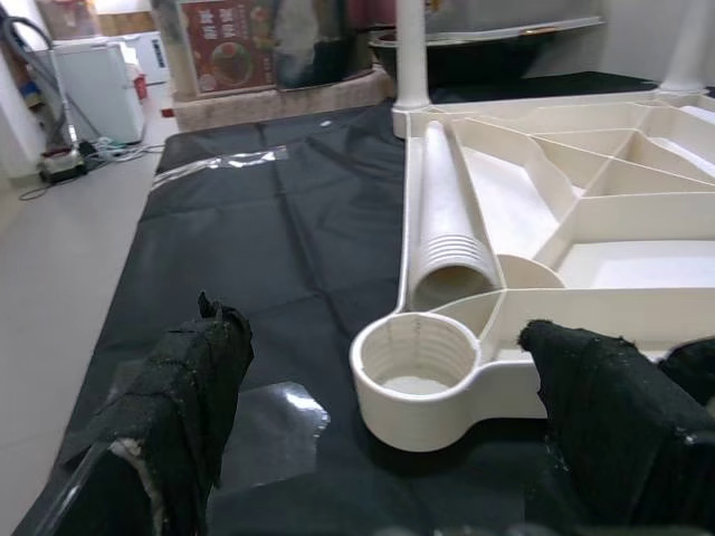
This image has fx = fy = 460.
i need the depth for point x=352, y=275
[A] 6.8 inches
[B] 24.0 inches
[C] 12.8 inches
C
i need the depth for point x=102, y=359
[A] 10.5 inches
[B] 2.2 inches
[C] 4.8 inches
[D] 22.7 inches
A
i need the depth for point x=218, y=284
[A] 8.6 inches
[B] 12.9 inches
B
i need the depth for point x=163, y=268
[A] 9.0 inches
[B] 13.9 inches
B
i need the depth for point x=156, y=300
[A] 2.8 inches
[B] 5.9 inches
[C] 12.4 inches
C
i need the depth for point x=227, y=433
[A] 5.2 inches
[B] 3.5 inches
B
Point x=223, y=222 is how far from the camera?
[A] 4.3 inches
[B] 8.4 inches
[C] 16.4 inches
C
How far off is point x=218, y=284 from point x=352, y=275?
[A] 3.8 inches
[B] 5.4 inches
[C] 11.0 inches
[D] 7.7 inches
A
